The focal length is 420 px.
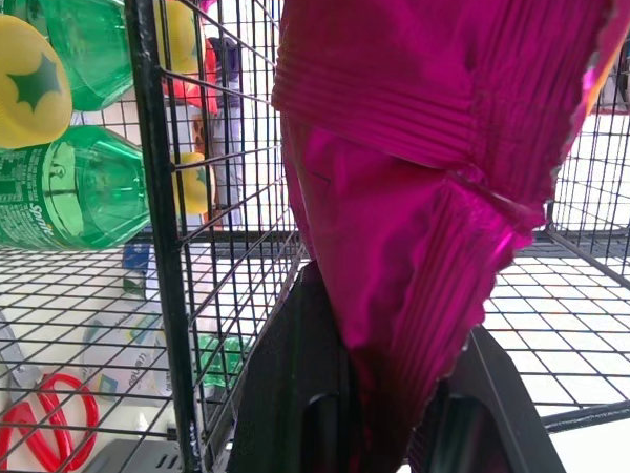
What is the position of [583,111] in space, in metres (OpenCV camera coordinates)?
(0.036, -0.017, 0.055)

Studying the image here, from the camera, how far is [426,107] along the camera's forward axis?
0.06 meters

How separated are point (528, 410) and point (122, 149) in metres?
0.20

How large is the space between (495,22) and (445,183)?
22 mm

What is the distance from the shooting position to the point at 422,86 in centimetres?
6.0

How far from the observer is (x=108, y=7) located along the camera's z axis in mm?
187

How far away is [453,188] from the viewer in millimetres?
60

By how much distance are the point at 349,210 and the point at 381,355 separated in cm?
2.3

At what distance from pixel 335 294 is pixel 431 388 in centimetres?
2.0

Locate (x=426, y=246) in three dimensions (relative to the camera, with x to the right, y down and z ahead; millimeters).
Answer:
(17, 1, 62)

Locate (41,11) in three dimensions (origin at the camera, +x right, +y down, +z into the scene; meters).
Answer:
(-0.118, -0.097, 0.178)

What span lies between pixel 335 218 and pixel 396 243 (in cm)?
1.1

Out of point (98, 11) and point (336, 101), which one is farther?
point (98, 11)

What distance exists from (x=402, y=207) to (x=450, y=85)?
0.73 inches

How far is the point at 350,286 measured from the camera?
0.07 metres

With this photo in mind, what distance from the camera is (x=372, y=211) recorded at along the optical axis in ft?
0.21

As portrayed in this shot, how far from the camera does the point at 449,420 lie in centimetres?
6.1

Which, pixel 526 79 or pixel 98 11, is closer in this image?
pixel 526 79

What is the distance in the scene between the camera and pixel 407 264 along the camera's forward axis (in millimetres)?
63

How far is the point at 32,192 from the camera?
18.2cm
